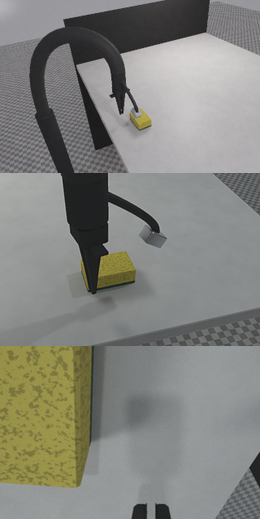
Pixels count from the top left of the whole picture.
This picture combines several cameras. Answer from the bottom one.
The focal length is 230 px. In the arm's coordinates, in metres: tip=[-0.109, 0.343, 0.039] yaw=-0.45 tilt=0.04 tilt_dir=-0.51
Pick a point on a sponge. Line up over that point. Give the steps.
Sponge: pixel (45, 389)
Where the gripper would land: (147, 447)
Gap right in the picture ≈ -0.039 m
Gap up in the picture ≈ 0.068 m
Picture right, in the arm's axes = (cos(yaw), sin(yaw)) = (cos(-0.45), sin(-0.45)) = (0.900, -0.435)
Picture up, in the arm's axes = (-sin(yaw), cos(yaw)) = (0.435, 0.900)
Move = gap right × picture right + gap up × picture up = -0.039 × (0.900, -0.435) + 0.068 × (0.435, 0.900) = (-0.006, 0.078) m
New position = tip + move = (-0.109, 0.343) + (-0.006, 0.078) = (-0.115, 0.421) m
Distance to move = √((-0.006)² + 0.078²) = 0.078 m
Lined up to begin with (within 0.02 m)? 0.078 ≥ 0.02, so no
